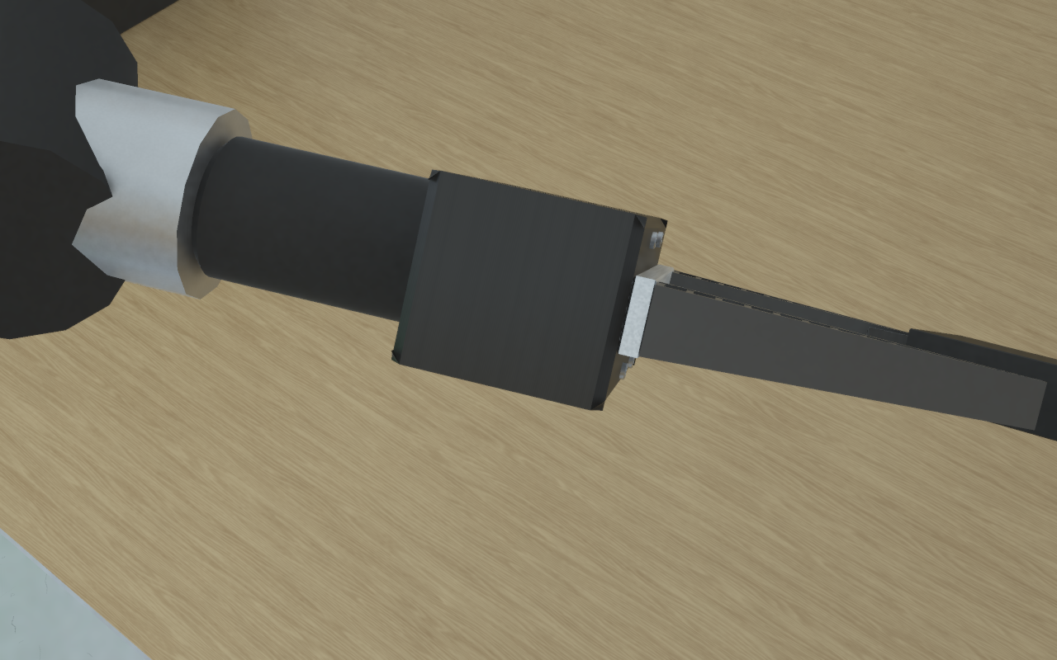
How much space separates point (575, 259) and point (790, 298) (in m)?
1.64

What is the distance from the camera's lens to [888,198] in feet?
6.90

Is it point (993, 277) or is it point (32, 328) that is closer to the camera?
point (32, 328)

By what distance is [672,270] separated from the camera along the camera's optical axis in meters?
0.47

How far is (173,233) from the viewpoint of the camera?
1.367 ft

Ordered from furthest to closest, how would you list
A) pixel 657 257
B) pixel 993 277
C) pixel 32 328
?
1. pixel 993 277
2. pixel 657 257
3. pixel 32 328

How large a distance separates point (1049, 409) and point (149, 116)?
0.27 meters

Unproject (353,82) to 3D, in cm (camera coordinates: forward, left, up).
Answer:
(237.4, 29.2, 41.1)

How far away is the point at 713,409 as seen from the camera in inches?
72.24

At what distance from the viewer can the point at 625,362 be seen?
0.43 meters

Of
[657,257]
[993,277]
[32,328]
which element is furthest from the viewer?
[993,277]

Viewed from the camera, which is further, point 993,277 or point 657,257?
point 993,277

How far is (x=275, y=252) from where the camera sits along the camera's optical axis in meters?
0.42

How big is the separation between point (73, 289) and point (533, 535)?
4.284ft

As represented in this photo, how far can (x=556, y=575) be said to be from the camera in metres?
1.67

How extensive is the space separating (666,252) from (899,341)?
1.59m

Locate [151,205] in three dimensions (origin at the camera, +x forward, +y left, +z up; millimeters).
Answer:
(416, 110, 36)

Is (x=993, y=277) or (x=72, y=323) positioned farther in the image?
(x=993, y=277)

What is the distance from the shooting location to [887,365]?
367 millimetres

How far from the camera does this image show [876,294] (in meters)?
1.97

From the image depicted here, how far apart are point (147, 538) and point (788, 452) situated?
79.5cm

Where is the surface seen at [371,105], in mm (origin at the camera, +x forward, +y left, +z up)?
(2329, 256, 367)

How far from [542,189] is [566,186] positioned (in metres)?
0.04
